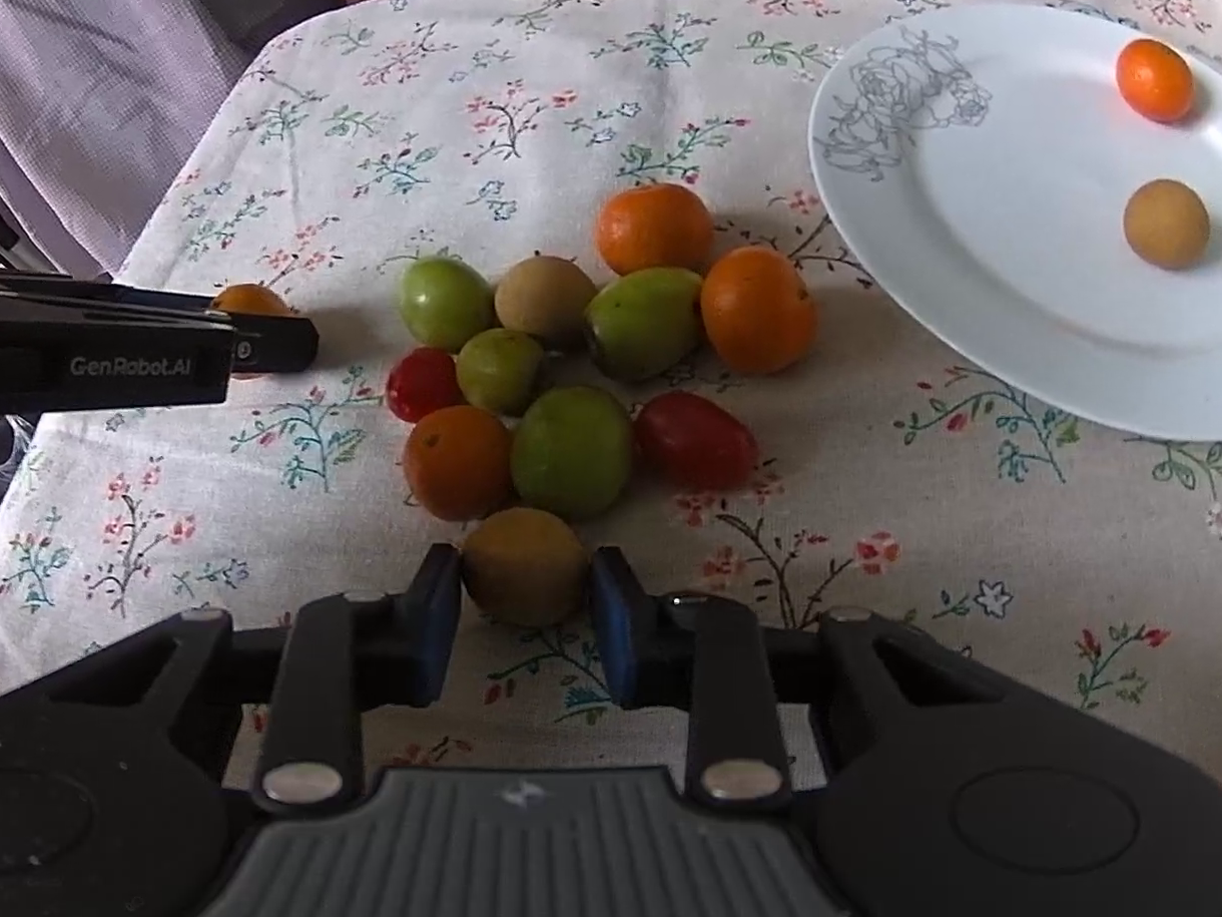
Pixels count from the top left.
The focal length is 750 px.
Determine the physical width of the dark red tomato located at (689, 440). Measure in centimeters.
2.1 cm

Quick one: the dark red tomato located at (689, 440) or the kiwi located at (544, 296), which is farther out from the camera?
the kiwi

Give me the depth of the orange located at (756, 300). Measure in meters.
0.176 m

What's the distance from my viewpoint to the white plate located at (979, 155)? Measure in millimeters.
205 mm

